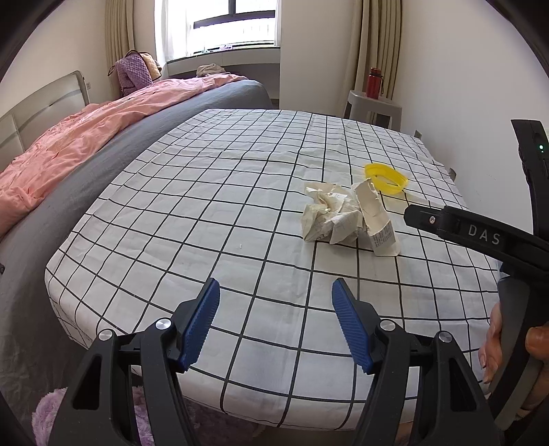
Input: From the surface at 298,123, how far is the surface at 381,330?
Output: Around 20.9 inches.
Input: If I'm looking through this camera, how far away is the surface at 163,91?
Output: The surface at 163,91 sits about 22.5 inches away.
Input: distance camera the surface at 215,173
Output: I'd estimate 12.4 inches.
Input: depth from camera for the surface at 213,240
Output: About 8.7 inches from the camera.
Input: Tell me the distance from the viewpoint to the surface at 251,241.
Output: I'd say 8.7 inches.
